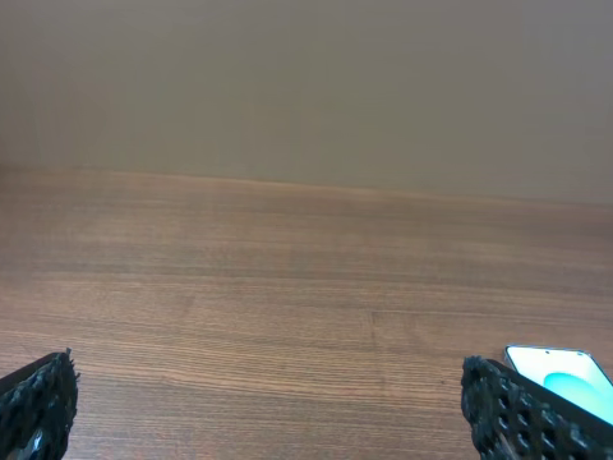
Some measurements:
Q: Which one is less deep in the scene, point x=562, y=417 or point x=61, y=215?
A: Point x=562, y=417 is closer.
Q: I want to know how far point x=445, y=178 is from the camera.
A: Close to 63.4 cm.
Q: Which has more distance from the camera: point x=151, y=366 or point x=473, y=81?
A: That would be point x=473, y=81.
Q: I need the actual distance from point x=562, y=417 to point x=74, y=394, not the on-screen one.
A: They're about 9.9 cm apart.
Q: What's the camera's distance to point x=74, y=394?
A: About 9.2 cm.
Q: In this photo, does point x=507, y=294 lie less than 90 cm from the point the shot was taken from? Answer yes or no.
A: Yes.
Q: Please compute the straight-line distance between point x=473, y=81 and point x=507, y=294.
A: Estimated: 29.4 cm.
